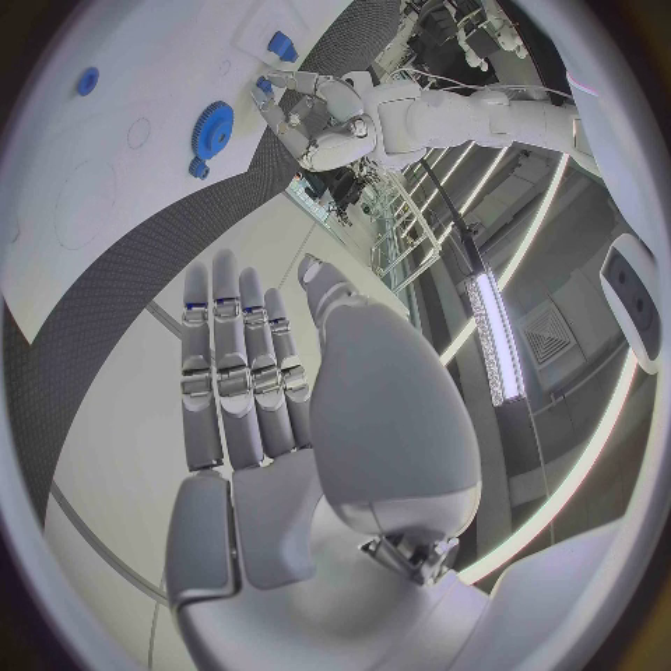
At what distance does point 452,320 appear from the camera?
6.547 feet

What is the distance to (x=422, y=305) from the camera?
2398mm

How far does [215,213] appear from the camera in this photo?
0.293m

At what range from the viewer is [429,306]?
230.2 cm

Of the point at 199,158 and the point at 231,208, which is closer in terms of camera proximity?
the point at 199,158

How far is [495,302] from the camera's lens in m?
0.472

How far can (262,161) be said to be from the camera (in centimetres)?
32.4

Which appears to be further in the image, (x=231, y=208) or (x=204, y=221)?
(x=231, y=208)

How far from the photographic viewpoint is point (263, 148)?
29.0 cm

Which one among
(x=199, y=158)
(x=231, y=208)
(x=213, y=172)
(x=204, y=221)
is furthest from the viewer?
(x=231, y=208)

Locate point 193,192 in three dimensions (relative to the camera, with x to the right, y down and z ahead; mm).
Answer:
(-191, -162, 197)

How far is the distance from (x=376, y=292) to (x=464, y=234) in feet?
2.239

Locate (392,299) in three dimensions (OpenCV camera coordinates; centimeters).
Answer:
(43.8, -19.5, 125.3)

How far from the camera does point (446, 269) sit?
87.53 inches

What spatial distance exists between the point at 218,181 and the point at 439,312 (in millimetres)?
2505

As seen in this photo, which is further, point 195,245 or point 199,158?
point 195,245

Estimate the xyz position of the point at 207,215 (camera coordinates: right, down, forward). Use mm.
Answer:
(-216, -171, 271)

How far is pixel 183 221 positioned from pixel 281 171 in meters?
0.382

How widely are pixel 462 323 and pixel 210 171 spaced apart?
241.8 centimetres

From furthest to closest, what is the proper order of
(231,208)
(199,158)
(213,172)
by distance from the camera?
(231,208)
(213,172)
(199,158)

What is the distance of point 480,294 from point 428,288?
83.65 inches

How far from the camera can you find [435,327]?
7.093 feet

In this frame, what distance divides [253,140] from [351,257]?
3.068ft
